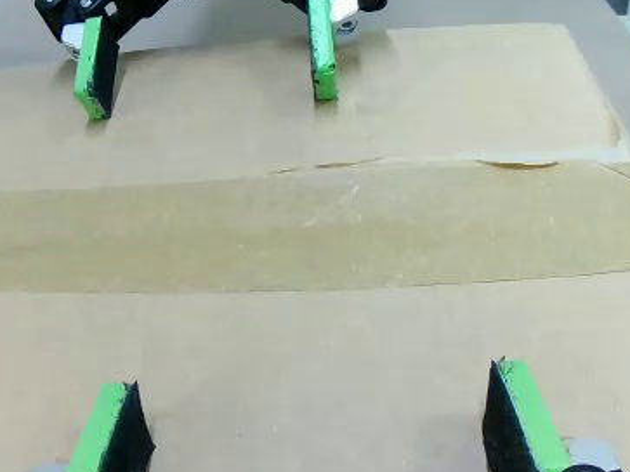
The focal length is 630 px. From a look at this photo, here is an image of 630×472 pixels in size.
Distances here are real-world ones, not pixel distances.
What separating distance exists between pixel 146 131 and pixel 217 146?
0.032 m

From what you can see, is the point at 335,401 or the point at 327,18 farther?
the point at 327,18

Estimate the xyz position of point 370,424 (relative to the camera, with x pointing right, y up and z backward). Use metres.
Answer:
(0.014, -0.045, -0.146)

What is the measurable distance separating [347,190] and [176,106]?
85mm

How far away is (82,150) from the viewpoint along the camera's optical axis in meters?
0.232

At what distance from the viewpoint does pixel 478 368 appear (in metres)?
0.154

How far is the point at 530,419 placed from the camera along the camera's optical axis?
0.113m

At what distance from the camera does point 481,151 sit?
21.7 centimetres

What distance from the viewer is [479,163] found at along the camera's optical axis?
21.3 cm

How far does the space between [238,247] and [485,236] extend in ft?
0.246

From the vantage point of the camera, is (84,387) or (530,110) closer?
(84,387)

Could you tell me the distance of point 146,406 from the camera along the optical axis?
15.1 centimetres

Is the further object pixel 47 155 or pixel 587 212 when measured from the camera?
pixel 47 155

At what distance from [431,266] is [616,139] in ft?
0.323

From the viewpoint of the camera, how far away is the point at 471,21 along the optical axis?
18.29 inches

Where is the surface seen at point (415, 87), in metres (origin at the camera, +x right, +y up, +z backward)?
(0.040, 0.058, -0.243)

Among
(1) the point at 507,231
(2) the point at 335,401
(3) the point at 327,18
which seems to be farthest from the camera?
(3) the point at 327,18

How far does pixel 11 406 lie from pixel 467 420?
0.118 m

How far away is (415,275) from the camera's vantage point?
175mm

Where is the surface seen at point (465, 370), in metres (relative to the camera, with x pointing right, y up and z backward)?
(0.038, -0.034, -0.154)

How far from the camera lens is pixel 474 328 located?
0.162 metres

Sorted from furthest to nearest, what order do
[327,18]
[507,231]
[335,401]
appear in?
[327,18], [507,231], [335,401]

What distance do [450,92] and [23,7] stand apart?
0.479 m
